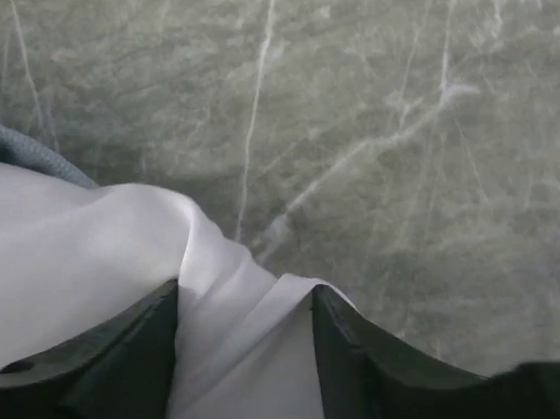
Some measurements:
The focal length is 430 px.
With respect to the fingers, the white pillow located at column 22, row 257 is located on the left.
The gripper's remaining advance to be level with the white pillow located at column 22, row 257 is 0.5 inches.
